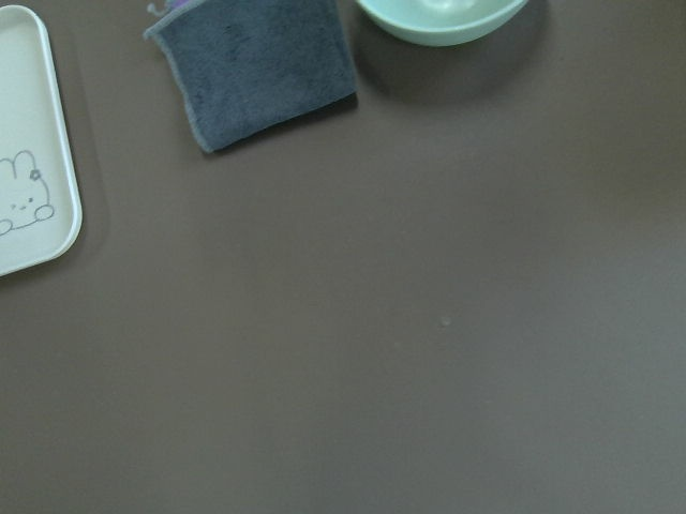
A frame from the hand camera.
Looking at this photo, would you say the cream tray seen at <33, 160> is nearer to the camera than the point at <416, 443>? Reply YES or NO.
NO
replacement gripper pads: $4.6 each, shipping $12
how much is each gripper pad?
Each gripper pad is $4.6.
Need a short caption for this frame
Tray, cloth and bowl on a tabletop
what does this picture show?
It shows a mostly bare dark surface with a pale tray, a folded-looking grey-blue cloth and a light green bowl near the edges.
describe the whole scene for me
A plain brownish-grey surface fills most of the view and is largely empty. Along the top there's a blue-grey cloth with a bit of purple behind it and part of a mint green bowl. A white tray with a bunny drawing is cut off at the left edge.
Tell me if the point at <386, 268> is nearer to the camera than 20in. Reply YES or NO.
YES
